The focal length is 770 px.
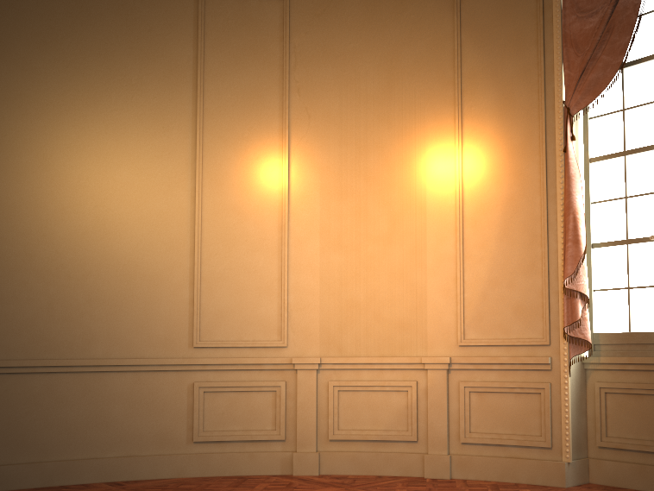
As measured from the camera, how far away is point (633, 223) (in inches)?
200

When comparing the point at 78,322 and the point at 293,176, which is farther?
the point at 293,176

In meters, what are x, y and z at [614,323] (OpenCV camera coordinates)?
(1.99, 0.54, 5.13)

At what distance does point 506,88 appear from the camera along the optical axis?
5.63 meters

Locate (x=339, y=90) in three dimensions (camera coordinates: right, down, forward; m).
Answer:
(0.10, -1.22, 6.15)

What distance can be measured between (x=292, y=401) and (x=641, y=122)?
3252 millimetres

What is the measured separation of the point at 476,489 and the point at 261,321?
208cm

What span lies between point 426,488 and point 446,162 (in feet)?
7.89

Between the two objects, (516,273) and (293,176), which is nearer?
(516,273)

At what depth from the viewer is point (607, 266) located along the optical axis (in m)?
5.22

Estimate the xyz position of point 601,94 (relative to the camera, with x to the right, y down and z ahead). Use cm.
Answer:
(197, -109, 539)

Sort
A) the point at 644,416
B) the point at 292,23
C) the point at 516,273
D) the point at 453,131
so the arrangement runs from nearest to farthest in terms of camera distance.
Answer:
the point at 644,416 < the point at 516,273 < the point at 453,131 < the point at 292,23

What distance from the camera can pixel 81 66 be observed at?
5.98 m

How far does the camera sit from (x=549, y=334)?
17.0 feet

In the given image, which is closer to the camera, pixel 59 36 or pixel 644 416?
pixel 644 416

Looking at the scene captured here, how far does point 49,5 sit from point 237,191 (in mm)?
1879

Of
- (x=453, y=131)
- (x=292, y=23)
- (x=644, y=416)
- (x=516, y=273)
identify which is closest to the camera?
(x=644, y=416)

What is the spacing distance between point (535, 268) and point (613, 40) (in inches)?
64.4

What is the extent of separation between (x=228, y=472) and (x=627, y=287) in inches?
127

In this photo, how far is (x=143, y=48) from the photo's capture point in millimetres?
6145

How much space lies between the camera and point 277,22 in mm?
6287

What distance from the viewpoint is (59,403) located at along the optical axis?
5618mm

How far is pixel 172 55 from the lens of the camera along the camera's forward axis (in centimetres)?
619
